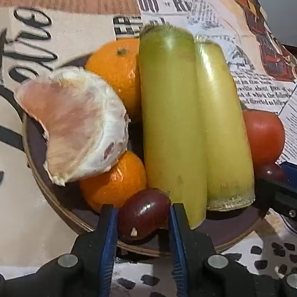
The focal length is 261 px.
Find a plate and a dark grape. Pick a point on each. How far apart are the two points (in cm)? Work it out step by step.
Plate: at (144, 247), depth ≈ 12.7 cm
Dark grape: at (142, 213), depth ≈ 11.3 cm
Offset in the image plane ≈ 2.2 cm
Depth offset = 12.7 - 11.3 = 1.4 cm
Total distance = √(offset in the image plane² + depth offset²) = √(2.2² + 1.4²) = 2.6 cm
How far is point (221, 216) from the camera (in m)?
0.16
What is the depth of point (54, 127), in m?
0.13
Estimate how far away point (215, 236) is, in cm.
14.4
